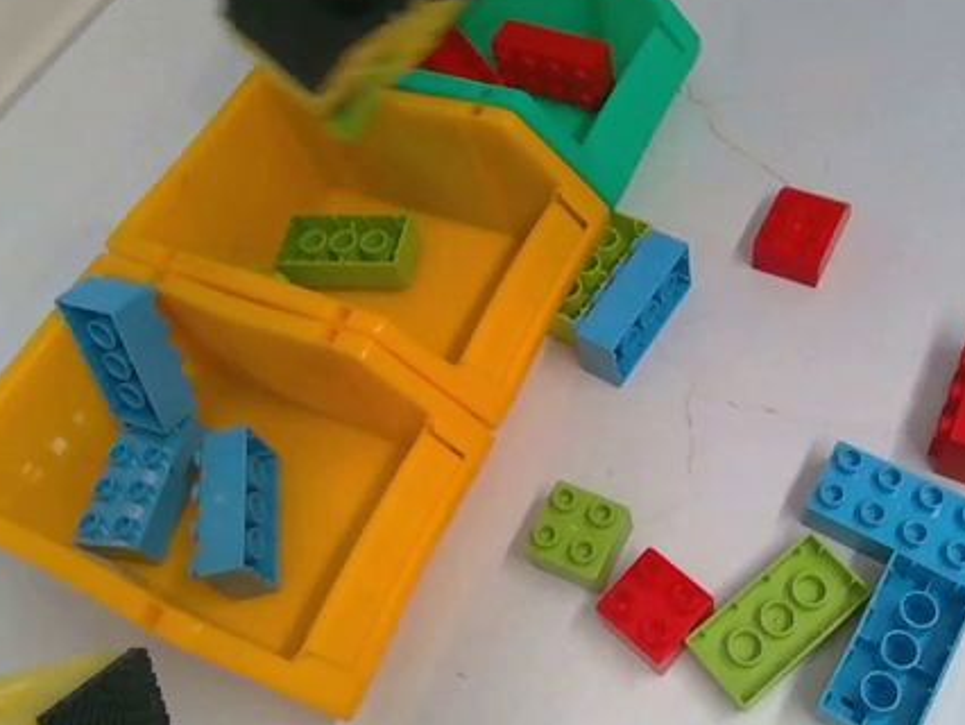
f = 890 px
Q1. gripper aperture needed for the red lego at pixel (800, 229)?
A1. 3.5 cm.

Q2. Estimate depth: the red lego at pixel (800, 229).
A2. 40.4 cm.

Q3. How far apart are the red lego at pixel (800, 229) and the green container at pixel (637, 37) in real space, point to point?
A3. 14.3 cm.

